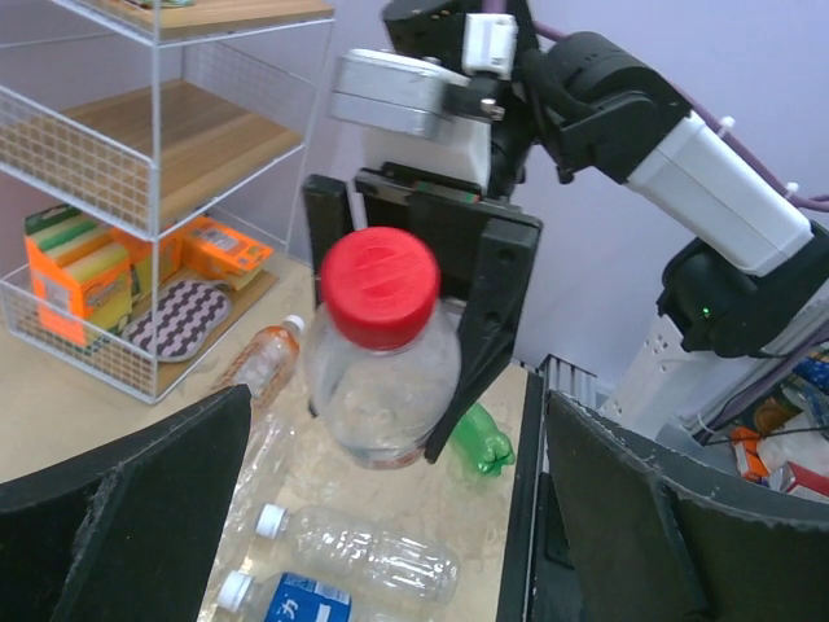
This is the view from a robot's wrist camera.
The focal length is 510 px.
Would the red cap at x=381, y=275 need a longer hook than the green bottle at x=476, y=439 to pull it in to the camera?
no

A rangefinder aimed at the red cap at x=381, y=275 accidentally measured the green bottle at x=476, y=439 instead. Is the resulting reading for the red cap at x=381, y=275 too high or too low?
too high

